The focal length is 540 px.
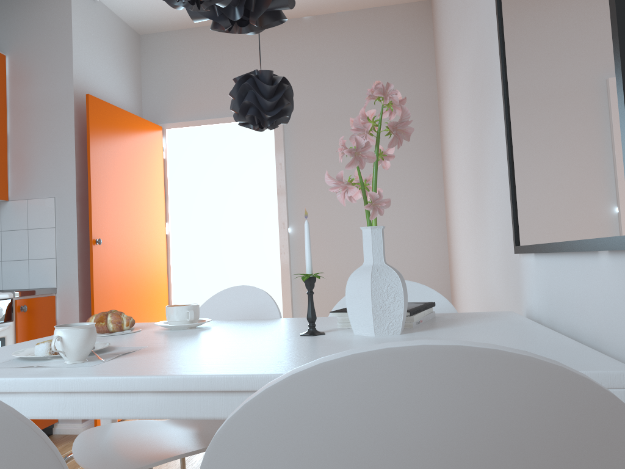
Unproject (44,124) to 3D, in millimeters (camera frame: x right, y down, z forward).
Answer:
(-1561, -641, 3349)

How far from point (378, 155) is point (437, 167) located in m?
2.68

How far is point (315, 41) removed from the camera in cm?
400

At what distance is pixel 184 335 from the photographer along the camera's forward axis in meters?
1.35

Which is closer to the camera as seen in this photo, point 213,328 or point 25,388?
point 25,388

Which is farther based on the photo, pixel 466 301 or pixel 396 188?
pixel 396 188

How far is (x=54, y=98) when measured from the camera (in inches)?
132

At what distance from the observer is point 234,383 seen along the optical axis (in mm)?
827

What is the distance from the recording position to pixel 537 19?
1.17 m

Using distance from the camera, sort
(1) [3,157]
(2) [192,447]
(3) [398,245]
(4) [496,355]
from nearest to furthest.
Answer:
(4) [496,355]
(2) [192,447]
(1) [3,157]
(3) [398,245]

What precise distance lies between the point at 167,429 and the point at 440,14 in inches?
110

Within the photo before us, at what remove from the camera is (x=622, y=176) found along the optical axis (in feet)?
2.56

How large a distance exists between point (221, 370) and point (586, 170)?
0.70 m

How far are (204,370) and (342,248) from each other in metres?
3.04

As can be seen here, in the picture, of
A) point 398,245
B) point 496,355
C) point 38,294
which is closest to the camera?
point 496,355

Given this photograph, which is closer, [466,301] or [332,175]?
[466,301]

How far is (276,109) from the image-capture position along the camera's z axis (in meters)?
1.40

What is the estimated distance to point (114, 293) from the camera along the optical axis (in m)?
3.40

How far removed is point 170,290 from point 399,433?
378cm

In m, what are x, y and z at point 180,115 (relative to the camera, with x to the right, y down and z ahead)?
(-0.89, -0.87, 4.17)

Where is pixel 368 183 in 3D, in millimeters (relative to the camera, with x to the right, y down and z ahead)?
(165, -103, 1242)

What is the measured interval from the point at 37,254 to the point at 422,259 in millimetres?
2506

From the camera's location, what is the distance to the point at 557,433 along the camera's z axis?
1.46 ft
